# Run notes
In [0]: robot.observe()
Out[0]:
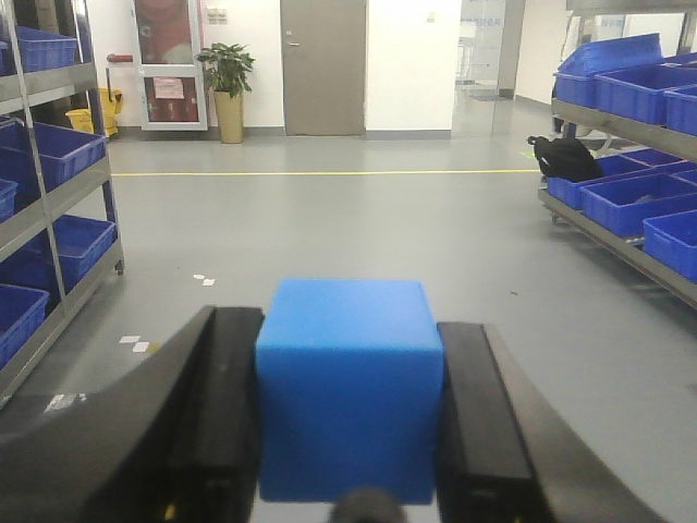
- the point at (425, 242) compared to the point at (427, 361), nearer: the point at (427, 361)
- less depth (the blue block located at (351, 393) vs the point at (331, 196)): the blue block located at (351, 393)
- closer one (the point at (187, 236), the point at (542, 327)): the point at (542, 327)
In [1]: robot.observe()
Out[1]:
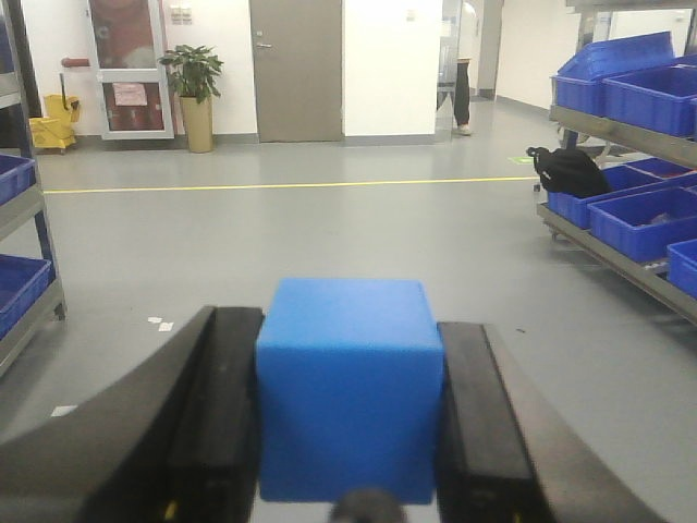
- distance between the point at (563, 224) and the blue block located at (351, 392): 270cm
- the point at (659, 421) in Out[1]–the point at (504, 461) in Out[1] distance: 183cm
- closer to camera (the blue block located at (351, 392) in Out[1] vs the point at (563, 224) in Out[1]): the blue block located at (351, 392) in Out[1]
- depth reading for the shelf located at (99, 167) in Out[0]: 228cm
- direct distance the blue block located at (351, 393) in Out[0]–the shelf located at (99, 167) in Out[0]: 242cm
